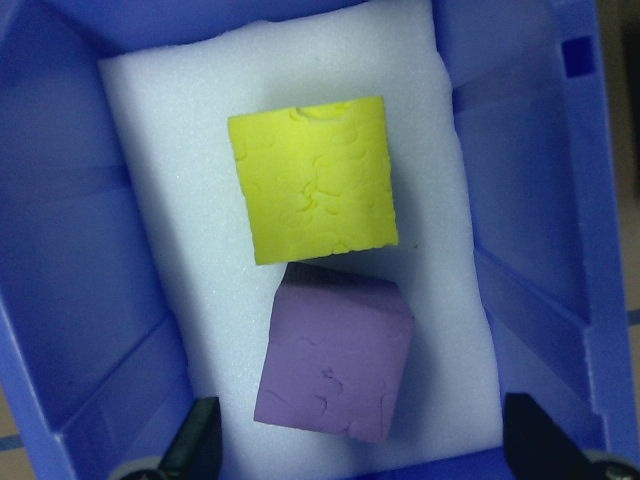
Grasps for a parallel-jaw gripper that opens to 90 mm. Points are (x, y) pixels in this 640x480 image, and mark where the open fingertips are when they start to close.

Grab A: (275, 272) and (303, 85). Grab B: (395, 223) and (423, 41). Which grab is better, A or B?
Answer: A

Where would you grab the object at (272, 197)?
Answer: [[229, 192], [407, 166]]

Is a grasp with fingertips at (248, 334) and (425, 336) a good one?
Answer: Yes

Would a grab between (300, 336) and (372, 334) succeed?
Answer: No

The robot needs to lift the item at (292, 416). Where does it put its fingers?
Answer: [[251, 327], [416, 356]]

